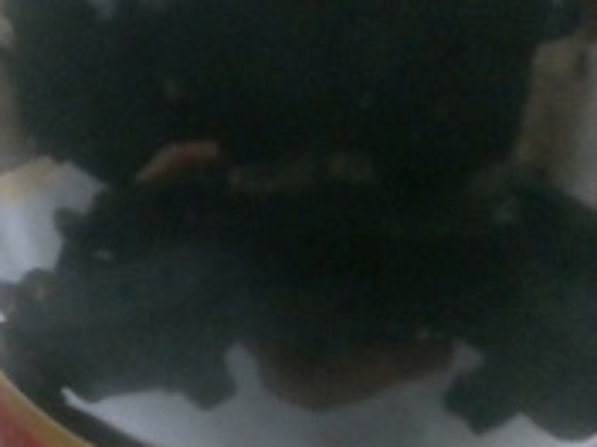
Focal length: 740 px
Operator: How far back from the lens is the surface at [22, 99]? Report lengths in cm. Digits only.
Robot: 4.7
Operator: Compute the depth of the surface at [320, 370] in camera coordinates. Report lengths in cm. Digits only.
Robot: 5.2
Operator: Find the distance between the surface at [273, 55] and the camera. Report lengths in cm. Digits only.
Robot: 4.3
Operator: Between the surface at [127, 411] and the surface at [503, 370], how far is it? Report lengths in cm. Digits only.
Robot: 2.8
